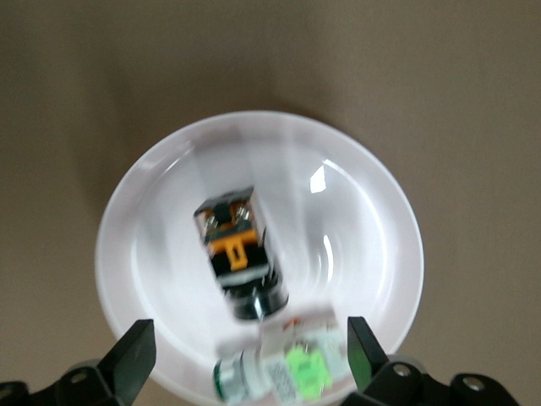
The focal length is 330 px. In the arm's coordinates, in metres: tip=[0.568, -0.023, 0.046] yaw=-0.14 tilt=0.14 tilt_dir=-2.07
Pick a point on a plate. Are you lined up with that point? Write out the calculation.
Plate: pixel (342, 228)
Spot straight below the gripper: (252, 316)
Gap right in the picture ≈ 0.050 m
Gap up in the picture ≈ 0.037 m
Picture right, in the arm's axes = (cos(yaw), sin(yaw)) = (cos(-0.14), sin(-0.14)) = (0.990, -0.140)
Picture up, in the arm's axes = (-sin(yaw), cos(yaw)) = (0.140, 0.990)
Move = gap right × picture right + gap up × picture up = 0.050 × (0.990, -0.140) + 0.037 × (0.140, 0.990) = (0.055, 0.030) m
Target = tip + move = (0.568, -0.023) + (0.055, 0.030) = (0.623, 0.007) m
Distance to move = √(0.055² + 0.030²) = 0.063 m
Lined up (within 0.02 m)? 0.063 ≥ 0.02, so no
